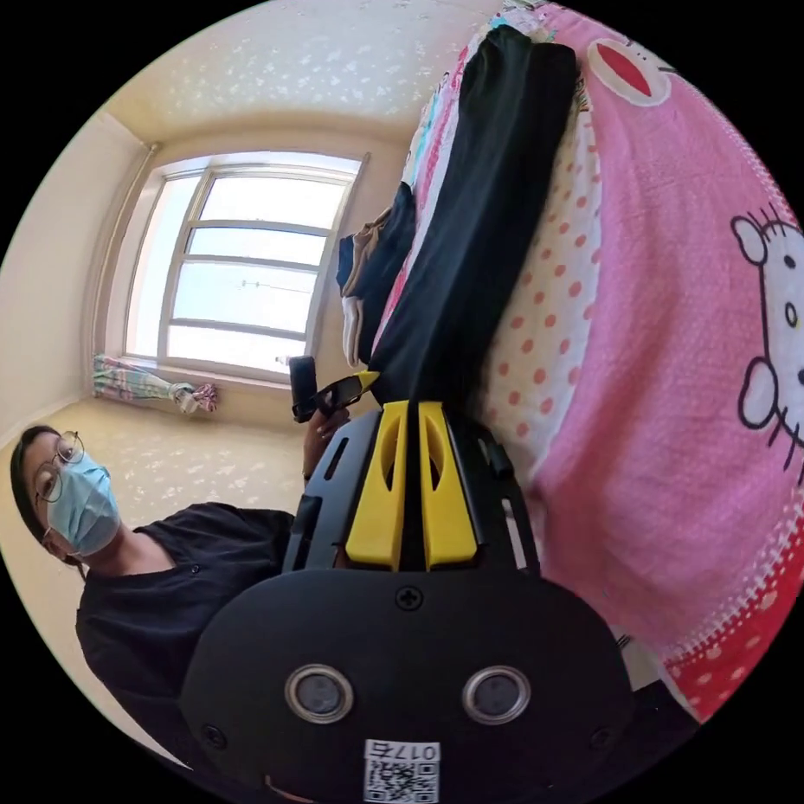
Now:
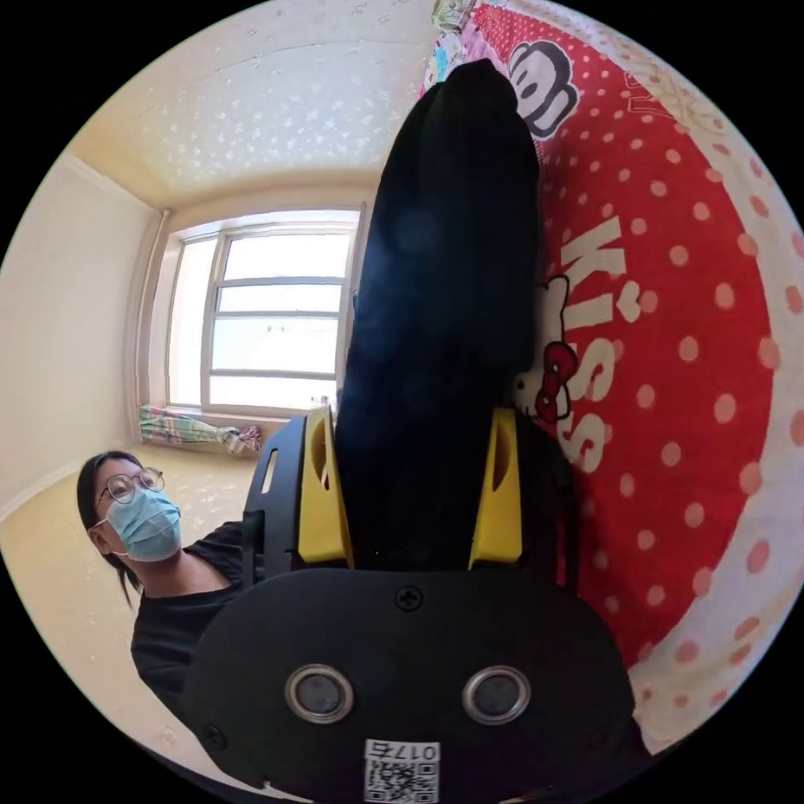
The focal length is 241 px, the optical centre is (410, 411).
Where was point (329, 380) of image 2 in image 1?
[297, 340]
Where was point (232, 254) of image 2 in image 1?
[213, 192]
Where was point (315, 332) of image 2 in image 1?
[289, 285]
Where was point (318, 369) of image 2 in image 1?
[287, 327]
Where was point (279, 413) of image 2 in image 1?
[239, 372]
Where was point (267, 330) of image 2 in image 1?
[240, 281]
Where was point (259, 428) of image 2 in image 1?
[214, 387]
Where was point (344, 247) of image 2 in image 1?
[337, 197]
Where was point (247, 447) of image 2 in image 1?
[201, 407]
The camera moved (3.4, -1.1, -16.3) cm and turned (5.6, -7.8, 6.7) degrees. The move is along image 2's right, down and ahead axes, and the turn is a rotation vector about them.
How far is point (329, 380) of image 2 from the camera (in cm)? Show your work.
Match in image 1: (297, 340)
Lens distortion: too large to triangulate
Estimated depth: about 205.5 cm
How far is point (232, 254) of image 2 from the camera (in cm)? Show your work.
Match in image 1: (213, 192)
Lens distortion: too large to triangulate
Estimated depth: about 168.1 cm
